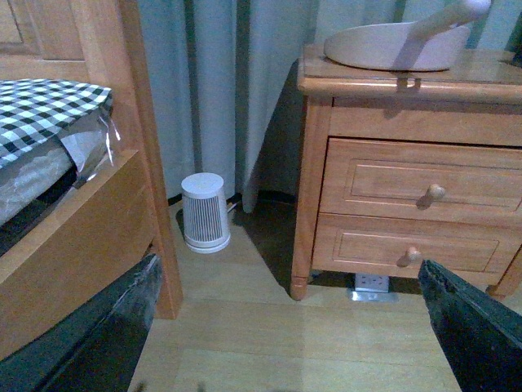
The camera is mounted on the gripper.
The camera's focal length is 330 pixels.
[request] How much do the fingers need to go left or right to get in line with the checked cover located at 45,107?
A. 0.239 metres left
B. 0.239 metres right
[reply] A. 0.239 metres left
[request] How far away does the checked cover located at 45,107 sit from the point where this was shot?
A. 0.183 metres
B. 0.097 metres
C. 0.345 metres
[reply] C. 0.345 metres
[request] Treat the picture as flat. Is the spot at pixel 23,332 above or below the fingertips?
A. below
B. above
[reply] A. below
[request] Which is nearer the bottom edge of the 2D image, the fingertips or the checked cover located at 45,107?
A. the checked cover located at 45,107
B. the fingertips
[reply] B. the fingertips
